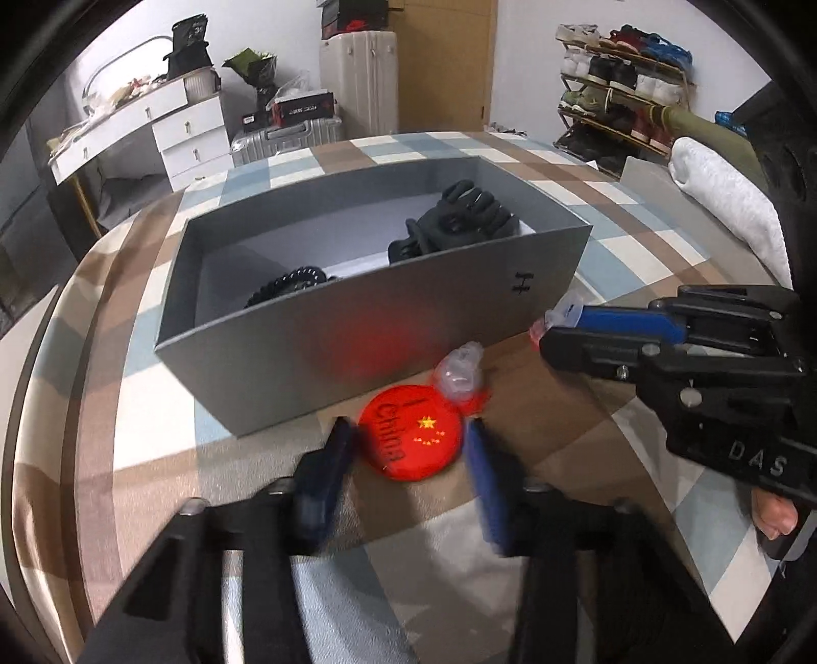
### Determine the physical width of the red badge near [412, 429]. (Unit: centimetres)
3.9 cm

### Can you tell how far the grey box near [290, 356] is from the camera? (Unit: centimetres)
10.3 cm

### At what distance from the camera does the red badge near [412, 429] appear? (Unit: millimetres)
121 mm

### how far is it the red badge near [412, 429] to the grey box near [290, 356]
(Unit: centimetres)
5.4 cm

